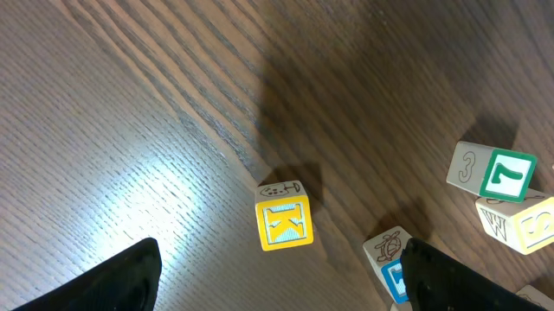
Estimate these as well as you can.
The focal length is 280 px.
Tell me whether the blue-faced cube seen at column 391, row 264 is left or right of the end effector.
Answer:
Compared with the jaws, the blue-faced cube seen at column 391, row 264 is off to the right.
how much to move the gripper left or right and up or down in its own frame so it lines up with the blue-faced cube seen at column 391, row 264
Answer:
Aligning the claw with the blue-faced cube seen at column 391, row 264 in the end effector's frame takes 6.9 cm right and 6.1 cm down.
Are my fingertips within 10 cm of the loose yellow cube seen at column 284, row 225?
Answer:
Yes
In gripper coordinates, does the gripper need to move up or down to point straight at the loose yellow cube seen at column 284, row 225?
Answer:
In the gripper frame, the vertical direction toward the loose yellow cube seen at column 284, row 225 is down.
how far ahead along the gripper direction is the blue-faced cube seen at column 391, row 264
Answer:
The gripper's remaining advance to be level with the blue-faced cube seen at column 391, row 264 is 5.2 cm.
